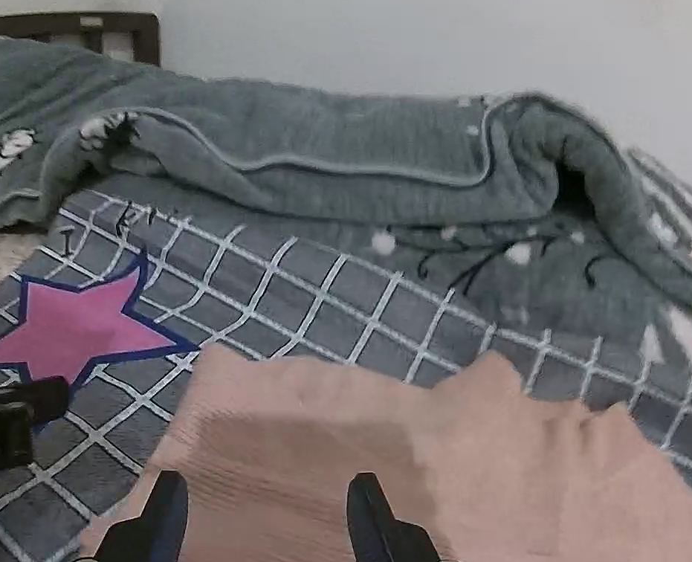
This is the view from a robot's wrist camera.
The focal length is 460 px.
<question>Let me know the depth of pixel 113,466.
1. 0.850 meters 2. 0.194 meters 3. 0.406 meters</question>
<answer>2. 0.194 meters</answer>
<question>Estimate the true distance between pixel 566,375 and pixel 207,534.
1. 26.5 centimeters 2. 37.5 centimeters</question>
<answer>1. 26.5 centimeters</answer>
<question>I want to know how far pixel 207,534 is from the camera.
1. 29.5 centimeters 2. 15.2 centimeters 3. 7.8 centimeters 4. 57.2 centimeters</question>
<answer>2. 15.2 centimeters</answer>
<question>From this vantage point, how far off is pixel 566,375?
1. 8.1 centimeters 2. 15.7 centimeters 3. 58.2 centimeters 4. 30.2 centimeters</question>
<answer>4. 30.2 centimeters</answer>
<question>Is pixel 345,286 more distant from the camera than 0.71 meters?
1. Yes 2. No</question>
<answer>2. No</answer>
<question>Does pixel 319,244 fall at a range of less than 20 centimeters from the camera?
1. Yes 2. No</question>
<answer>2. No</answer>
